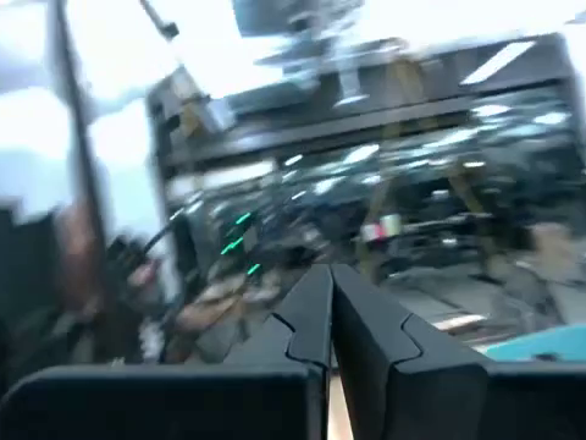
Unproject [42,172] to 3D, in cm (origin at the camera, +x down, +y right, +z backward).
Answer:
(-23.2, -123.6, -196.6)

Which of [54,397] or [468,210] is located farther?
[468,210]

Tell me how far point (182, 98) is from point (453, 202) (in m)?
2.686

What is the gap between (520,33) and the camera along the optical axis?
11.567 ft

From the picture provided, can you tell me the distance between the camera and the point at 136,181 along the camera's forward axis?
2860mm

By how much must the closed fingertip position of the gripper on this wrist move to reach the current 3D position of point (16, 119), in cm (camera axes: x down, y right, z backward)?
(-51.7, -138.0, -186.2)

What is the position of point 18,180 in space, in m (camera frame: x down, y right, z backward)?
(-0.193, -1.331, -1.937)

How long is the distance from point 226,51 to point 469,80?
90.76 inches

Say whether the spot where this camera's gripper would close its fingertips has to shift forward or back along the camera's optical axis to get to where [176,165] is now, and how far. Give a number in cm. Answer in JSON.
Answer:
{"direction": "forward", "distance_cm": 329.4}

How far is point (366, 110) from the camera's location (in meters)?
3.800

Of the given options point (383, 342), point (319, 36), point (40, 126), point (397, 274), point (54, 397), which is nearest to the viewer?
point (54, 397)

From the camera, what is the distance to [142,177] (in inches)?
114.59

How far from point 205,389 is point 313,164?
150.41 inches

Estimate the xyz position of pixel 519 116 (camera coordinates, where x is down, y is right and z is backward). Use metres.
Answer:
(-0.997, 2.190, -3.762)

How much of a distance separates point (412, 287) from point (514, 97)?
208.8 centimetres

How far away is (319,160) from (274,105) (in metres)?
0.672

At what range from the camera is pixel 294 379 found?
0.034m

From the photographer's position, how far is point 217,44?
3.170m

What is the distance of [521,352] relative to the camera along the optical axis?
0.441 metres

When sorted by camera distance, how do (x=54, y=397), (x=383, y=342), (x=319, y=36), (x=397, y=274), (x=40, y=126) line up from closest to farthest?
(x=54, y=397), (x=383, y=342), (x=40, y=126), (x=319, y=36), (x=397, y=274)

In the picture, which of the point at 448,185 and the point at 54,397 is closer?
the point at 54,397

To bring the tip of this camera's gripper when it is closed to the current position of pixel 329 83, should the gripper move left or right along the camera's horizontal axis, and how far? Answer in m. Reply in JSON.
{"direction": "right", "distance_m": 0.334}

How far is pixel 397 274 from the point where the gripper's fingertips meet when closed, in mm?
3917

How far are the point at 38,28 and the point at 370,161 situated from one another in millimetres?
2767

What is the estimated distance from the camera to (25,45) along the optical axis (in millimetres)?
1986

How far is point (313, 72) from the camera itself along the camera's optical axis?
3.542m

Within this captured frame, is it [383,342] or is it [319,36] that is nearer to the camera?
[383,342]
